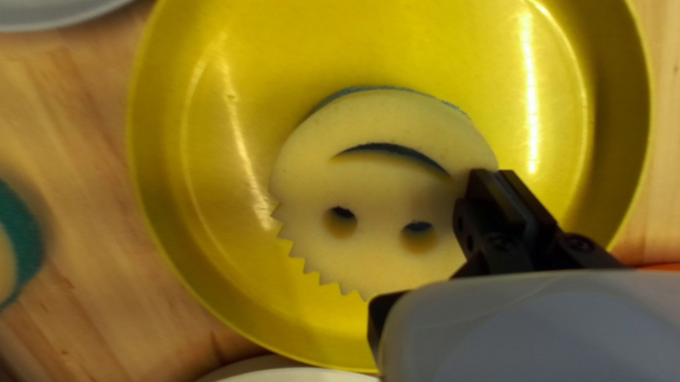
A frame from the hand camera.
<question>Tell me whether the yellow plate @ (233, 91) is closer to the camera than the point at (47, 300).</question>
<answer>yes</answer>
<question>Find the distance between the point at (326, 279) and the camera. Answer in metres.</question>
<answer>about 0.181 m</answer>
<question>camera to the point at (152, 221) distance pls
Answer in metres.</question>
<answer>about 0.190 m</answer>
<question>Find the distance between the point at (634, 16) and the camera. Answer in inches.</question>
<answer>about 6.2 in</answer>
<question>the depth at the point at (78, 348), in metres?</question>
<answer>about 0.252 m</answer>
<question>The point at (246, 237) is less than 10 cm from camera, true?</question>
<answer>no</answer>
